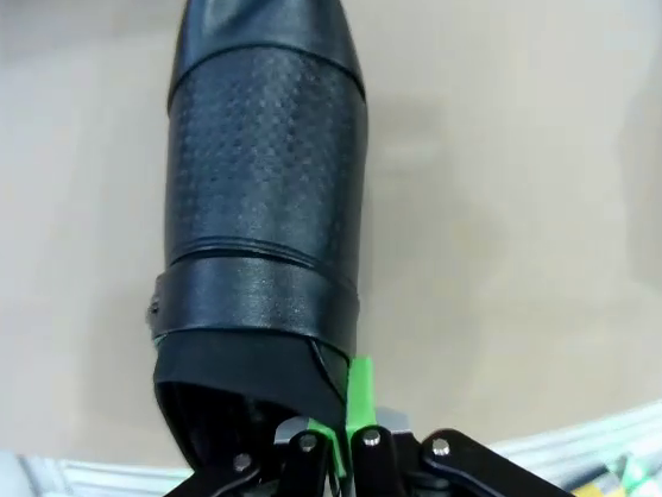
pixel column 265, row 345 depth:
118 millimetres
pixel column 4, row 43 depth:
211 millimetres
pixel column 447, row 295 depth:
253 millimetres
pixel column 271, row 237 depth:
128 millimetres
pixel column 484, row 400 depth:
271 millimetres
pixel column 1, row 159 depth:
230 millimetres
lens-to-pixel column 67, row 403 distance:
271 millimetres
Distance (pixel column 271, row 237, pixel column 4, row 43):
262 millimetres
